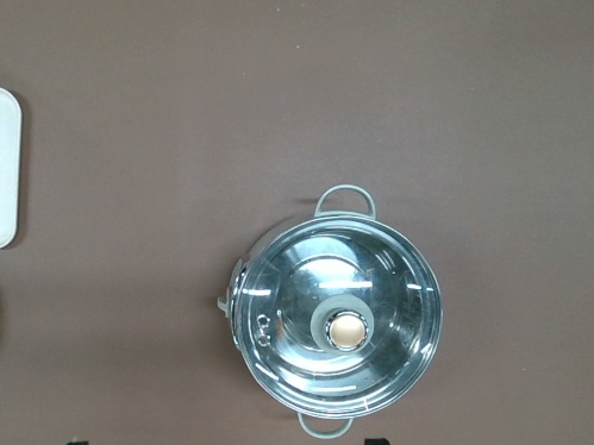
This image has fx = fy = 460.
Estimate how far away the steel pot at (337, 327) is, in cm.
53.4
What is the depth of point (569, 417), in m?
0.691
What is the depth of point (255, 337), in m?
0.555
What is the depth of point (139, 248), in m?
0.655
